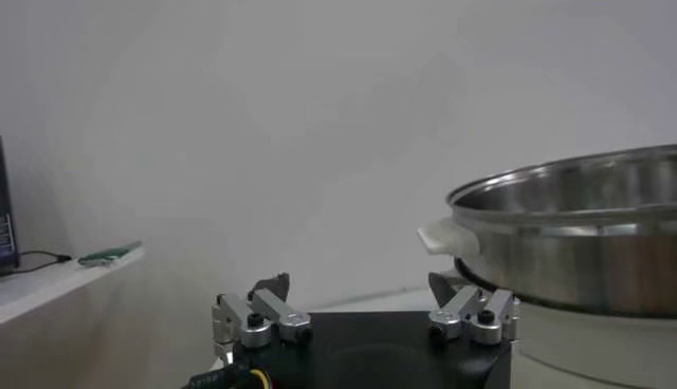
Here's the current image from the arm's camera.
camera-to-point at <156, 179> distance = 0.694 m
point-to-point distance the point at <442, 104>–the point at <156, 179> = 0.579 m
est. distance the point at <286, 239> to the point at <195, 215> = 0.191 m
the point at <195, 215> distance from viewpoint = 0.698 m
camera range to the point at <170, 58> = 0.664 m
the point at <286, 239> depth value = 0.695 m
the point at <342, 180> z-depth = 0.675 m
